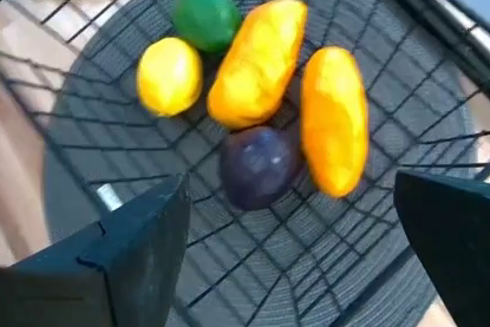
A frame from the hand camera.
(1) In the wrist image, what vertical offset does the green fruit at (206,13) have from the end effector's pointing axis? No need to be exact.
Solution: up by 3 cm
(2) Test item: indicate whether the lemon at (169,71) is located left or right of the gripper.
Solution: left
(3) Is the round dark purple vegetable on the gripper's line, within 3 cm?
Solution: no
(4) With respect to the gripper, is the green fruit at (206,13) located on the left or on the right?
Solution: left
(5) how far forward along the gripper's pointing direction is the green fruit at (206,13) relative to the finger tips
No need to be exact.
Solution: 23 cm
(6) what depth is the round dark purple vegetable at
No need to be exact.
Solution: 27 cm
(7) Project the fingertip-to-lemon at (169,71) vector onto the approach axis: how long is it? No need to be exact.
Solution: 20 cm
